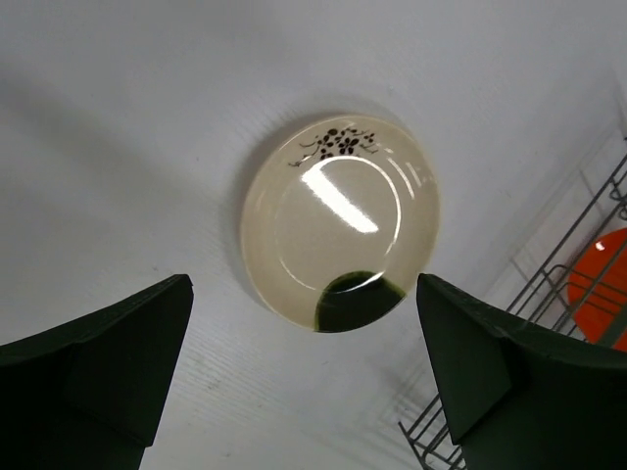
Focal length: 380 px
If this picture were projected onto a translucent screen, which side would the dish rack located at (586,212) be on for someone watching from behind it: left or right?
Left.

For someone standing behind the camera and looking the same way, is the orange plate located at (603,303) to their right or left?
Right.

